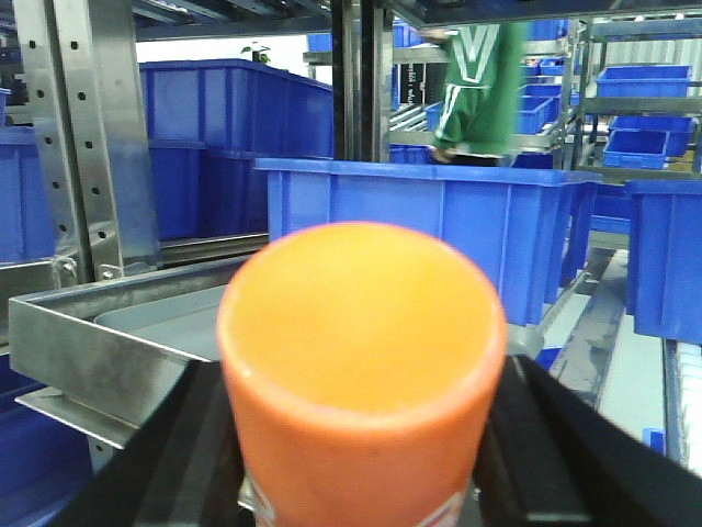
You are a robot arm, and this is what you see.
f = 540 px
Please report the distance between the lens and the steel frame rail at (99, 351). Give it in cm. Tell me briefly.
=> 47 centimetres or so.
Given the spot at (35, 89) and the spot at (687, 383), return the one closer to the camera. Answer in a sentence.
=> The nearer one is the spot at (687, 383).
Measure how far the orange capacitor at (362, 329) and the blue bin at (428, 220) are from each other. Give it in cm. Tell me briefly.
=> approx 49 centimetres
Depth of the orange capacitor at (362, 329) from the viewer (cm)? Answer in a sentence.
=> The camera is 8 centimetres from the orange capacitor at (362, 329).
The spot at (22, 176) from the steel frame rail at (99, 351), distance (cm)? Tell me briefly.
=> Around 38 centimetres.
What distance separates the blue bin at (428, 220) from the camera (cm)? Answer in a sentence.
=> Its depth is about 57 centimetres.
How much farther from the camera is the spot at (22, 176) than the spot at (103, 133) (cm)? Tell me briefly.
=> Close to 14 centimetres.
Is the separation between the spot at (535, 506) and the camera under 10 centimetres?
=> Yes
